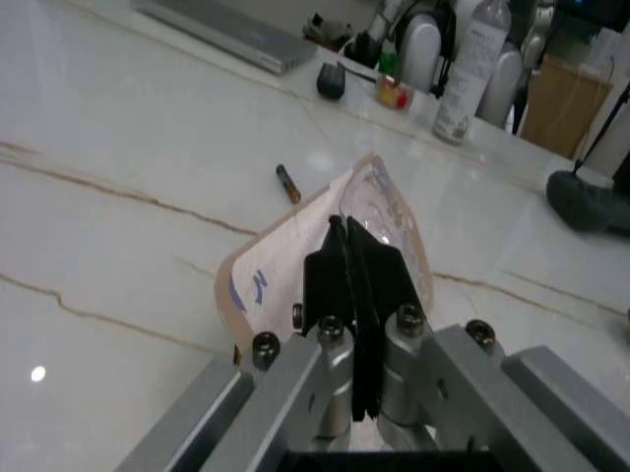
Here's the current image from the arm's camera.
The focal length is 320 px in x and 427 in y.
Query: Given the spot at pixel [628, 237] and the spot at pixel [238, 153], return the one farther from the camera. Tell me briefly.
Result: The spot at pixel [628, 237] sits farther back.
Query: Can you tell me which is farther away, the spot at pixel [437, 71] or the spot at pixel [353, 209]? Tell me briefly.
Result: Farther: the spot at pixel [437, 71]
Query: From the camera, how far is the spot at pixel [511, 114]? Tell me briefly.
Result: 842 millimeters.
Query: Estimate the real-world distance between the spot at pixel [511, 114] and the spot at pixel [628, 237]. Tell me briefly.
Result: They're about 455 millimeters apart.
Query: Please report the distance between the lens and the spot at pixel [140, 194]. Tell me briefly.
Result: 277 millimeters, roughly.
